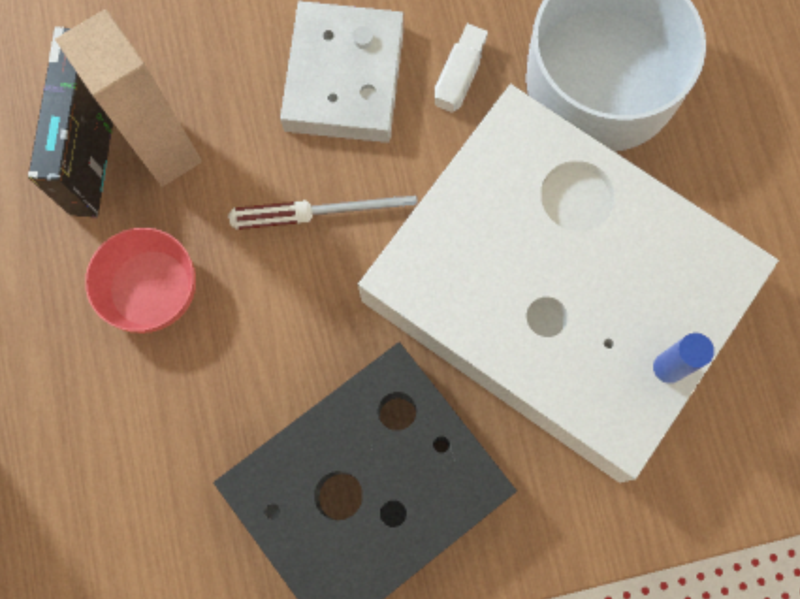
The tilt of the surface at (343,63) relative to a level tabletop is 0 degrees.
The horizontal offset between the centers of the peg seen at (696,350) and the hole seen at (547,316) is 7.9 cm.
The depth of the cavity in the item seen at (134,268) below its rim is 2.2 cm.
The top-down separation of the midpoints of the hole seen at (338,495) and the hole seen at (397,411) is 6.1 cm.
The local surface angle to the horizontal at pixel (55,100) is 0 degrees.
